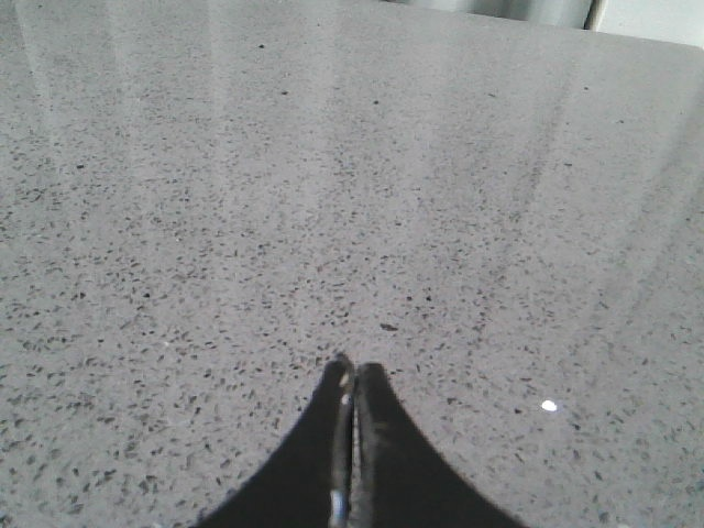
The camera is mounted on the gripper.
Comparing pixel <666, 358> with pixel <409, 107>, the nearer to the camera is pixel <666, 358>.
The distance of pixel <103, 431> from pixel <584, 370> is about 151 millimetres.
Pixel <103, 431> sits 147 millimetres from the camera.
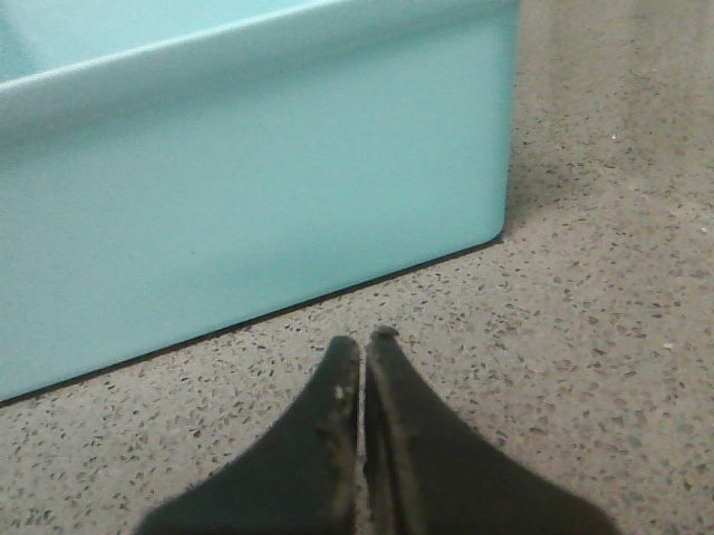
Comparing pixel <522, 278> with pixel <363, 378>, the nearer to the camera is pixel <363, 378>.
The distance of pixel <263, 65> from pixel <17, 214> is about 80 millimetres.
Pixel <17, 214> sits 153 millimetres from the camera.
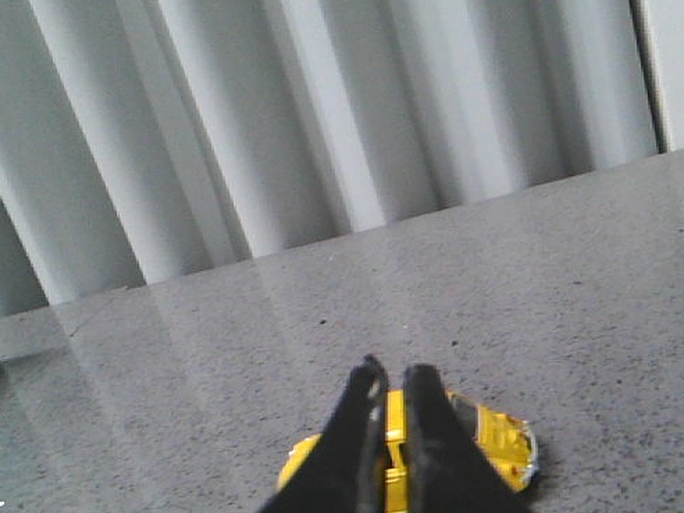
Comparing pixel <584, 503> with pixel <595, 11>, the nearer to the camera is pixel <584, 503>.
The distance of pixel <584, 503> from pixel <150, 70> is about 601 millimetres.
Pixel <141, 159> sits 716 millimetres from the camera.
